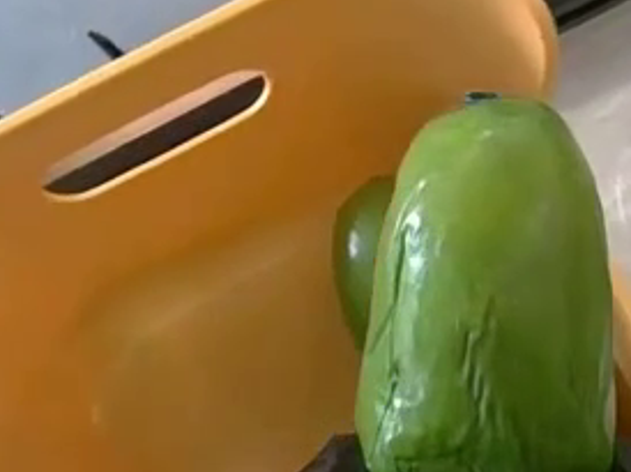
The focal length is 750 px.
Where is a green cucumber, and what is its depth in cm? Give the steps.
Location: (484, 364)
Endpoints: (359, 437), (614, 419)
Span in pixels = √((614 - 359)² + (437 - 419)²) = 256 px
Actual span ≈ 3.0 cm
Distance = focal length × actual span / span in pixels = 750 × 3.0 / 256 = 8.8 cm
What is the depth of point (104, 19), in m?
0.218
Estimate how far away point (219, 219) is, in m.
0.181
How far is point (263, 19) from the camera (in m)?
0.133
